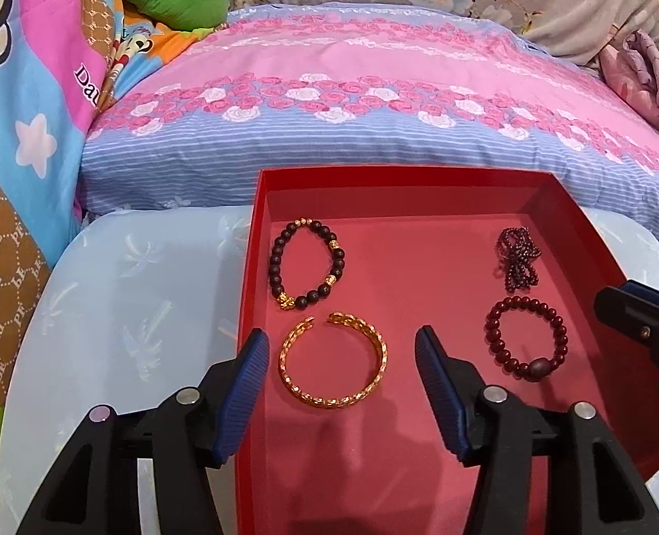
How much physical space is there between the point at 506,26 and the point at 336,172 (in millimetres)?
1059

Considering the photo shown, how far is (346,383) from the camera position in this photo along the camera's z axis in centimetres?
16.8

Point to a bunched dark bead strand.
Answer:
(518,257)

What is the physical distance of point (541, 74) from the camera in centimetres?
52.0

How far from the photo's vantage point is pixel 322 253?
224mm

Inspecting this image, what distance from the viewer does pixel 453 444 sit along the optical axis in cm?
6.8

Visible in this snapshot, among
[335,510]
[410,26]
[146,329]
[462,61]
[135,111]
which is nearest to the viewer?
[335,510]

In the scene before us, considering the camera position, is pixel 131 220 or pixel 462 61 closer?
pixel 131 220

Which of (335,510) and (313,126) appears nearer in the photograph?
(335,510)

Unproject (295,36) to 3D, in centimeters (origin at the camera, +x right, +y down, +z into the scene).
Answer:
(-6.9, -43.8, 49.6)

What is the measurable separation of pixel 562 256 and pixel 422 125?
17.8 centimetres

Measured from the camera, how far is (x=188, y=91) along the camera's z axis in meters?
0.326

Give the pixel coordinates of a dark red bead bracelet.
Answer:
[527, 339]

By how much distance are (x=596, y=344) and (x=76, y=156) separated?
19.70 inches

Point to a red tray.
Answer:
(596, 244)

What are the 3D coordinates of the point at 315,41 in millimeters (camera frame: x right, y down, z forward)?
(-28, -399, 469)

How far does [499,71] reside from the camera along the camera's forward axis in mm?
450

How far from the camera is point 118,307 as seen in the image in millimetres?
194

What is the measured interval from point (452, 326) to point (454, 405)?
0.125 metres

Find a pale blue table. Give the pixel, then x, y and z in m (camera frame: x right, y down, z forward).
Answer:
(131, 306), at (-0.139, 0.030, 0.195)

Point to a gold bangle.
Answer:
(333, 360)

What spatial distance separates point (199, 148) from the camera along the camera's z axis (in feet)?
0.865
